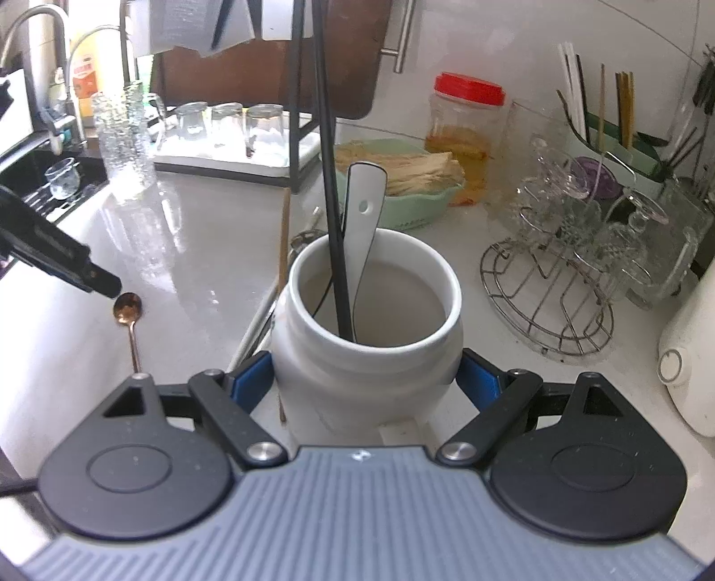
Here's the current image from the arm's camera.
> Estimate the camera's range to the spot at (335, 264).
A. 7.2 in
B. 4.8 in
B.
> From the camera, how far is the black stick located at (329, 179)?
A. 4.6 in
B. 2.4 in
A.
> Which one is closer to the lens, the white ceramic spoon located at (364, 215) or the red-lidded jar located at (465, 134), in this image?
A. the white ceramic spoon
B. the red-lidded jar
A.
